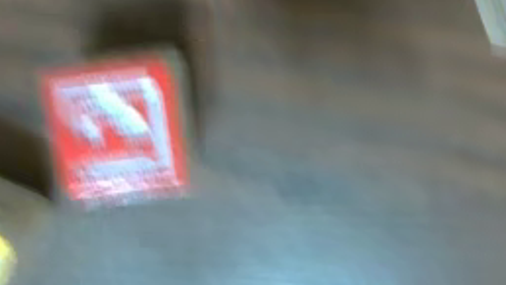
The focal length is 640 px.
Edge to edge, the red-framed cube at (116, 101) spans 1.3 inches.
Relative to the camera, the red-framed cube at (116, 101) sits at a depth of 5.8 inches.
